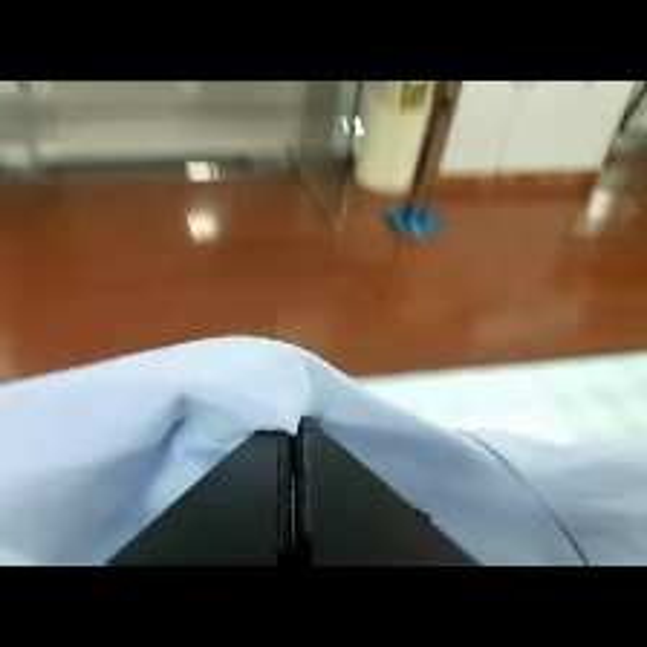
- How far do you reckon the point at 457,376 is from the point at 469,400, in centimetres?
- 4.7 cm
- i need the depth for the point at 446,379
In centimetres, please.
- 98.7 cm
- How far is the point at 512,408 from where the picture was taken, in centimetres?
- 95.7 cm
- Is the point at 469,400 less than 45 cm away from where the picture was taken? Write 1 for yes and 0 for no.
- 0
- Estimate how far from the lens the point at 495,397 is. In centimetres, please.
- 97.1 cm
